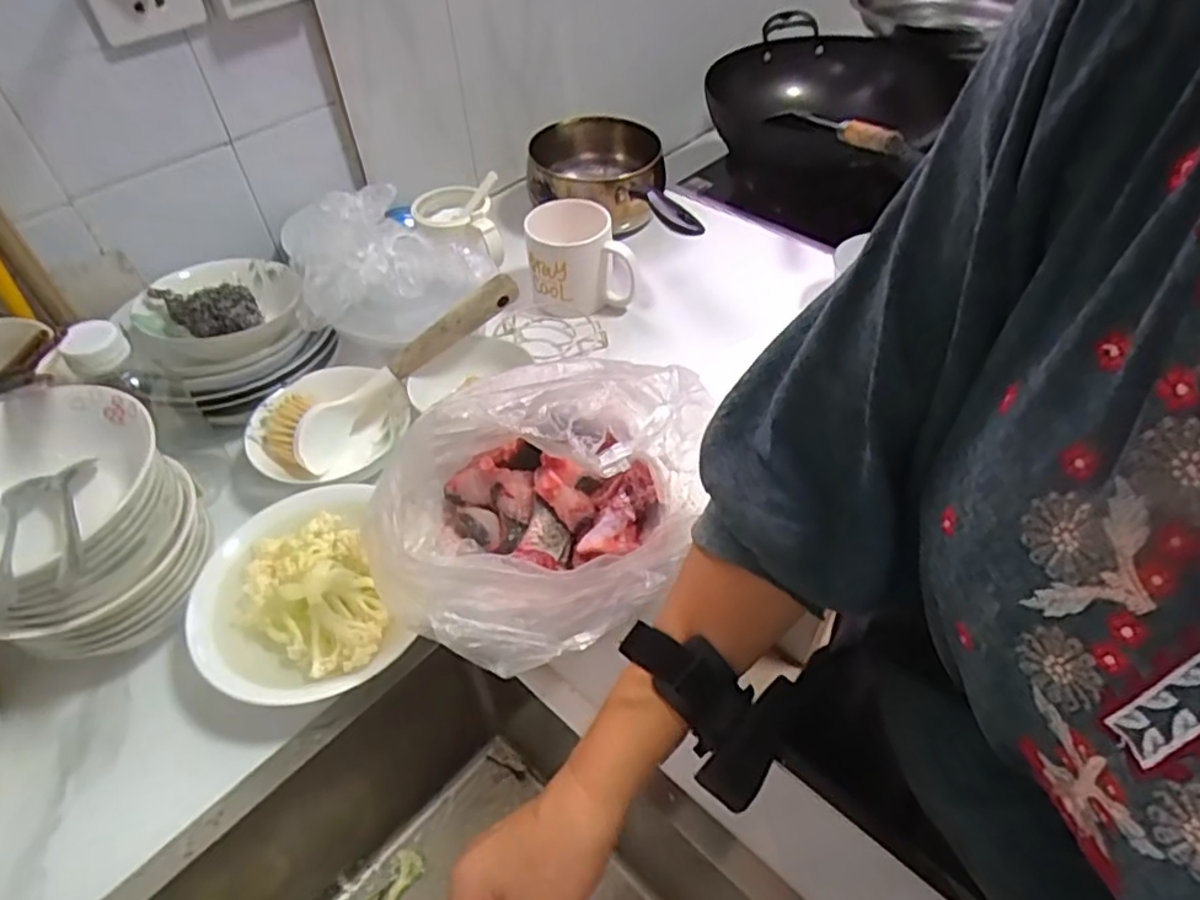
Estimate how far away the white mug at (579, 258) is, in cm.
75.6
